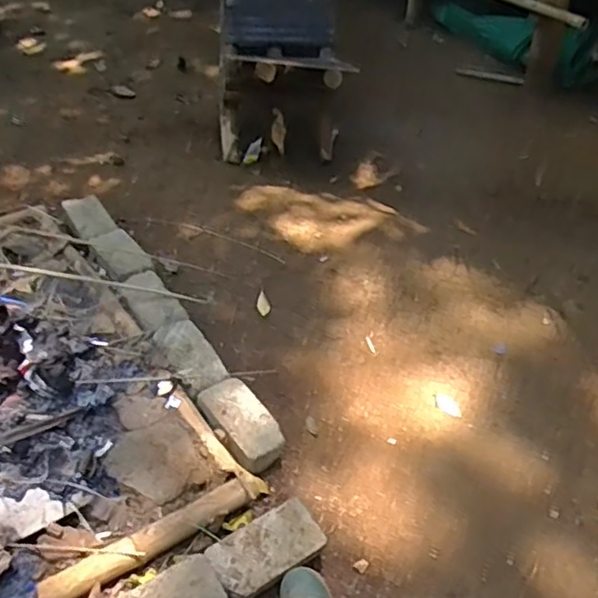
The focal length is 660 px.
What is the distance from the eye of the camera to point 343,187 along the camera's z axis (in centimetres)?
253.5

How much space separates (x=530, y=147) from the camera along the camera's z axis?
8.281 ft

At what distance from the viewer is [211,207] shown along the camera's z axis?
217.5 cm

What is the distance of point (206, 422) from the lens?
1.38 meters

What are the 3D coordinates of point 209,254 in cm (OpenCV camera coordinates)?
(-26.4, -12.7, 193.6)

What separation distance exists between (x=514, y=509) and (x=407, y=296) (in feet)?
2.26

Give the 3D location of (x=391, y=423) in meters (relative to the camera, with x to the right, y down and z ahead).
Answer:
(0.213, 0.293, 1.527)

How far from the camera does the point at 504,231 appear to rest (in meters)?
2.25

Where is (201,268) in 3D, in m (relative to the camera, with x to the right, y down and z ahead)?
(-0.280, -0.084, 1.881)

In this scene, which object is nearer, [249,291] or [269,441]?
[269,441]

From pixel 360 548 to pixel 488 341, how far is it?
0.74 metres

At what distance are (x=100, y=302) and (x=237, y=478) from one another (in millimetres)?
647

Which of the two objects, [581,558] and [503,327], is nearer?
[581,558]

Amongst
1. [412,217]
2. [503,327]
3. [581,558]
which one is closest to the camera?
[581,558]

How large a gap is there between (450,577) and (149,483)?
0.60 meters

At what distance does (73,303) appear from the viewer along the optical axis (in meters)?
1.63

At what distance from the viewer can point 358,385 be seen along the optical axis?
1609mm

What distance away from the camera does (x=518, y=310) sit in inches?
74.07

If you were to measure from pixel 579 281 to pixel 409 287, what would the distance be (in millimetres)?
531

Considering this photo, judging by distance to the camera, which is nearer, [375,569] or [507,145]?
[375,569]

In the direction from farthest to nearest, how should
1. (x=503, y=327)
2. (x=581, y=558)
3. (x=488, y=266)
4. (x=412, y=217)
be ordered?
(x=412, y=217) > (x=488, y=266) > (x=503, y=327) > (x=581, y=558)

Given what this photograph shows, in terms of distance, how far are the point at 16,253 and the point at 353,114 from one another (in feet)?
4.77

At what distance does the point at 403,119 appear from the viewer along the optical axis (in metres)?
2.68
